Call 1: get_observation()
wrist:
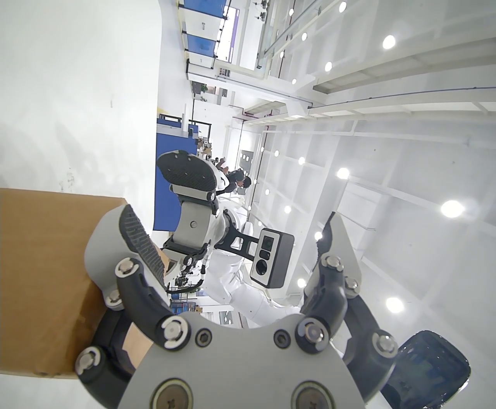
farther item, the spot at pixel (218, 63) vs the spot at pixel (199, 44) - The spot at pixel (218, 63)
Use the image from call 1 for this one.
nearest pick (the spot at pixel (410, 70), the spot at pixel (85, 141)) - The spot at pixel (85, 141)
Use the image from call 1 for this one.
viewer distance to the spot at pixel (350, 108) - 5.6 metres
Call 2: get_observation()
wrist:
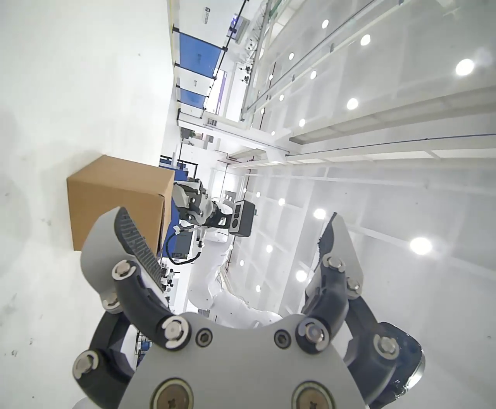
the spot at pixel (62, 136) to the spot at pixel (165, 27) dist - 0.4 metres
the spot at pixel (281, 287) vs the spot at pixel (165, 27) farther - The spot at pixel (281, 287)
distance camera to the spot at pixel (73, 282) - 0.2 metres
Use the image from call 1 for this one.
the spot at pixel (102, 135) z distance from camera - 0.2 metres
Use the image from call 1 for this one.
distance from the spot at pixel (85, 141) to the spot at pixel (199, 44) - 6.9 metres
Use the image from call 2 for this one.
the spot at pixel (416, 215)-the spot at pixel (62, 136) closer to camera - The spot at pixel (62, 136)
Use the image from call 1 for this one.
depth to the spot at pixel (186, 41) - 5.0 metres
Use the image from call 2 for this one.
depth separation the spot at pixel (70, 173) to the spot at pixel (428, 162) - 4.7 metres
